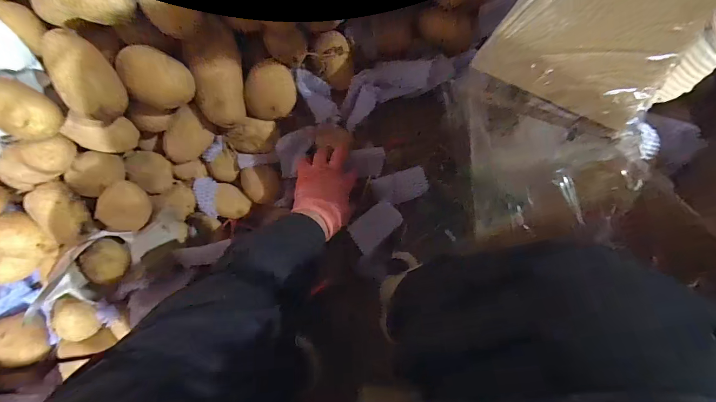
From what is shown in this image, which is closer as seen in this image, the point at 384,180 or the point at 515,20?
the point at 515,20

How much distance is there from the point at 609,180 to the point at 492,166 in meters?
0.095

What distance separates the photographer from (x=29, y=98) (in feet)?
1.274

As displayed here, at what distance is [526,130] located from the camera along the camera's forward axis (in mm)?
294

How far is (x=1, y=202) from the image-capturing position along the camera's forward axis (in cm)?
46.4

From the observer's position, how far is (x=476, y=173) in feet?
1.119

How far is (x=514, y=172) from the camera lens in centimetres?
31.1

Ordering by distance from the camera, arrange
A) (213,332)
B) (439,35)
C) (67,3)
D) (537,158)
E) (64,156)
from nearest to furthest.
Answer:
(213,332) < (537,158) < (67,3) < (64,156) < (439,35)

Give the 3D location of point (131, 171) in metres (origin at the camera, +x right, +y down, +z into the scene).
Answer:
(-0.350, -0.046, 0.514)

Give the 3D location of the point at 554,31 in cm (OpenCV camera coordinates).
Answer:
(17.4, -15.1, 29.6)

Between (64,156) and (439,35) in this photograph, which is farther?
(439,35)

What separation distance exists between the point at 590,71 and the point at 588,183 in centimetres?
9.3

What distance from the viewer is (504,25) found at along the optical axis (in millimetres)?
314

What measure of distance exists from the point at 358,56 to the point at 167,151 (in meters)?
0.339

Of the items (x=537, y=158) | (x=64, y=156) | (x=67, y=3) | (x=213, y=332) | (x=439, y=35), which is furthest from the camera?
(x=439, y=35)

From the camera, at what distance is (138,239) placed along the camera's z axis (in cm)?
50.3

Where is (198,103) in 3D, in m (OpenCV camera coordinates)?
(-0.238, -0.145, 0.495)

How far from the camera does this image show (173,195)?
1.777 feet

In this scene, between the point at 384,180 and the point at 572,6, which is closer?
the point at 572,6

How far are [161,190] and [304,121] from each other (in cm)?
25.0

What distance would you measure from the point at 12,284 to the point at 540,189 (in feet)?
2.501

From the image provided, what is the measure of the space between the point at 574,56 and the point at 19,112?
58.0cm

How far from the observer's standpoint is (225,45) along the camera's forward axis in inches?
19.00
